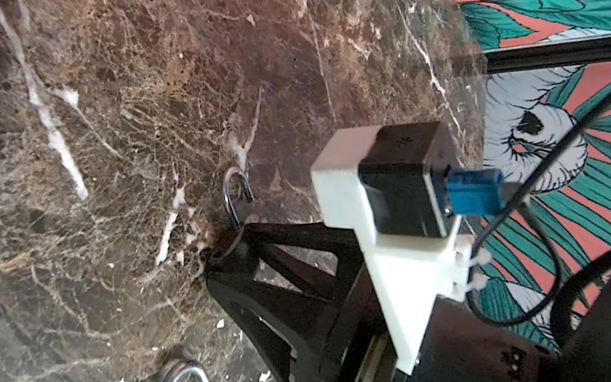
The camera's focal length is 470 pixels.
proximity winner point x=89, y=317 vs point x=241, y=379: Point x=89, y=317.
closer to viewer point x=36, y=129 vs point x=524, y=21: Point x=36, y=129.
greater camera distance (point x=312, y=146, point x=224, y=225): Point x=312, y=146.
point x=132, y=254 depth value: 8.6 inches.
